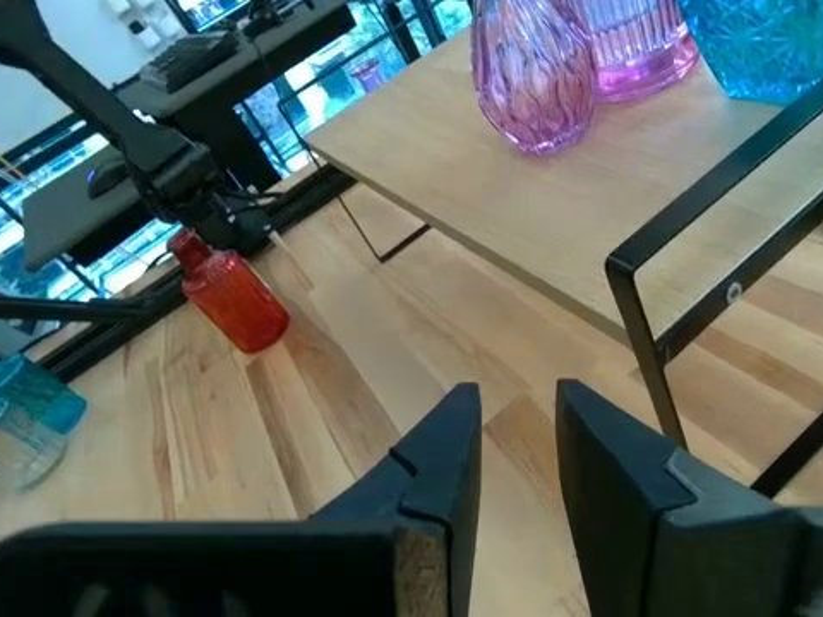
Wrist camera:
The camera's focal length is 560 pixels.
If the robot finishes with the teal-blue textured vase seen at x=772, y=41 and moves on to the taller purple vase seen at x=532, y=48, is its sideways motion in the image to the right or left? Left
Would a person facing the camera see the teal-blue textured vase seen at x=772, y=41 to the left of the taller purple vase seen at x=532, y=48? Yes
To push the wider ribbed pink-purple jar-shaped vase seen at x=643, y=41 toward the gripper, which side of it should your hand go on, left or right, as seen from the camera? Right
Which side of the wider ribbed pink-purple jar-shaped vase seen at x=643, y=41 is its far side from the gripper, right or left, as the camera sees it? Right
